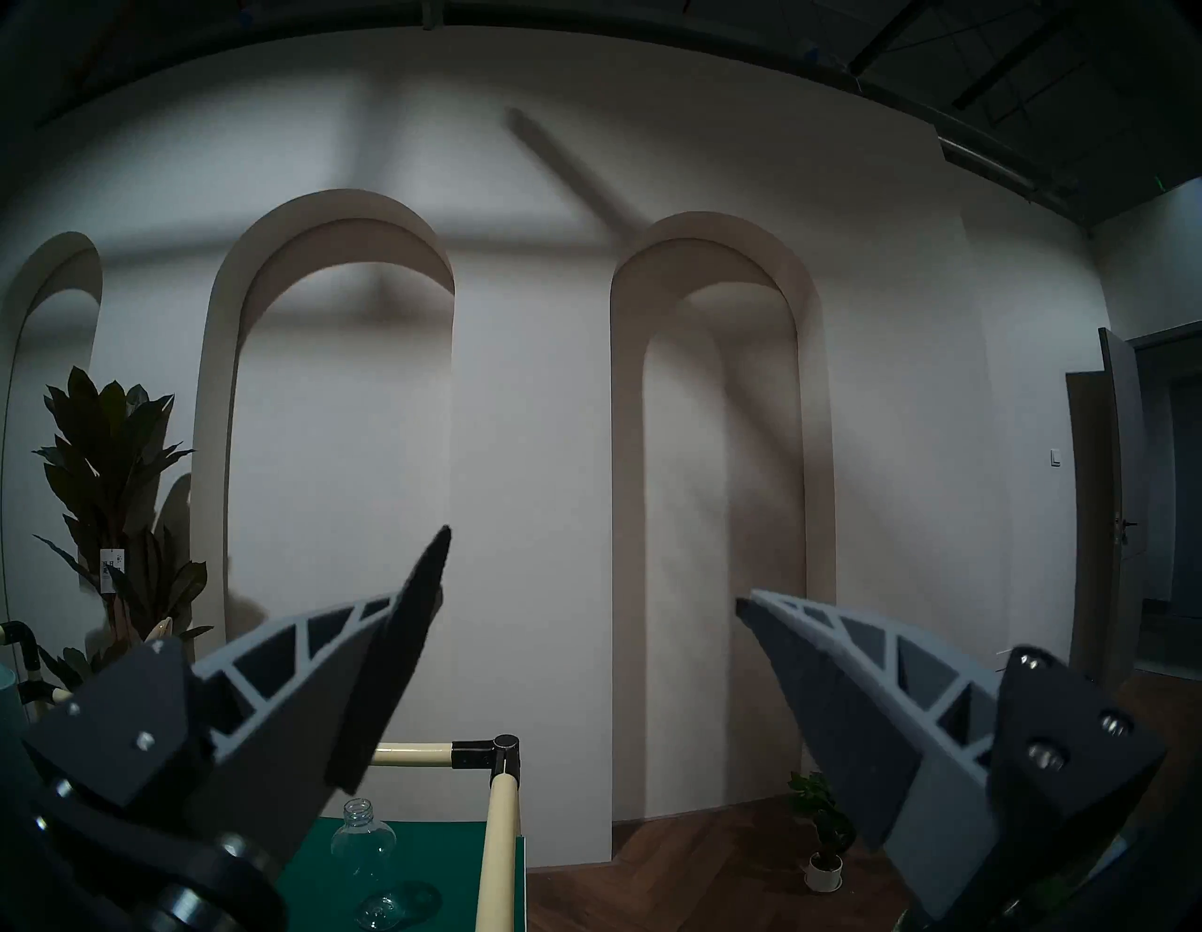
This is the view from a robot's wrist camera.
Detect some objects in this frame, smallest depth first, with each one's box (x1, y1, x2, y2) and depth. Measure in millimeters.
1. clear glass bottle: [331, 798, 406, 930], 348 mm
2. potted plant: [788, 772, 856, 893], 1279 mm

